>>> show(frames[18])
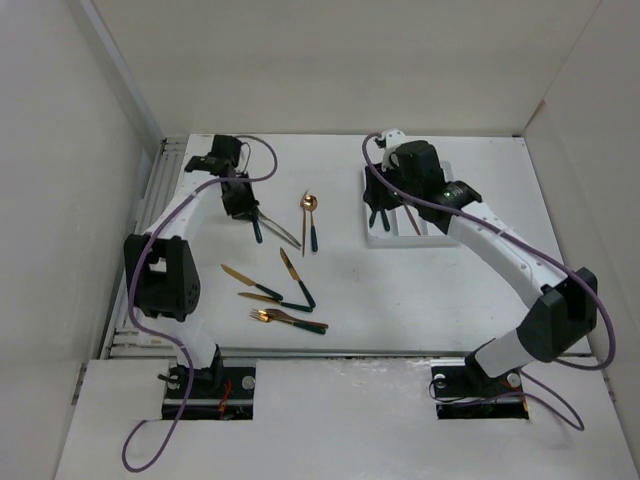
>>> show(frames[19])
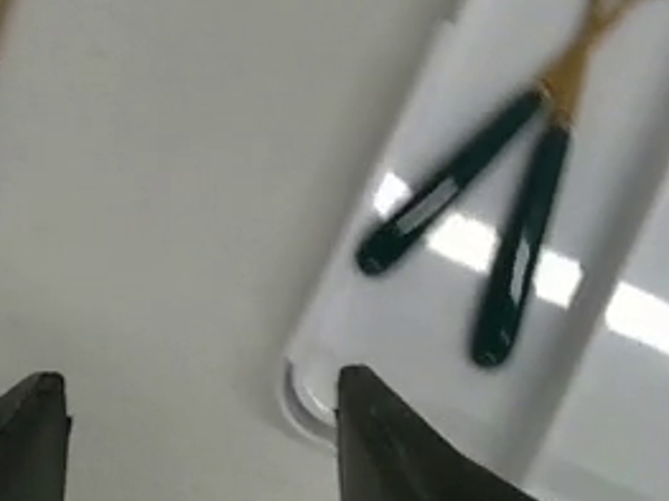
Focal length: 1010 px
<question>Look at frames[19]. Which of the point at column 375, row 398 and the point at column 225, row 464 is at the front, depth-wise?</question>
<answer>the point at column 375, row 398</answer>
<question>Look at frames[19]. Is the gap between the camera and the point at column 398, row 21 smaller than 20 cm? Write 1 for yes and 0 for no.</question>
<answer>0</answer>
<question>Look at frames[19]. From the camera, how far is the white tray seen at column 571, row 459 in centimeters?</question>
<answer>~34.3 cm</answer>
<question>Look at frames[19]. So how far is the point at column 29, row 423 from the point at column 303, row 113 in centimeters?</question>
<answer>~25.0 cm</answer>
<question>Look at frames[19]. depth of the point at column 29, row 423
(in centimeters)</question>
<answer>~11.8 cm</answer>
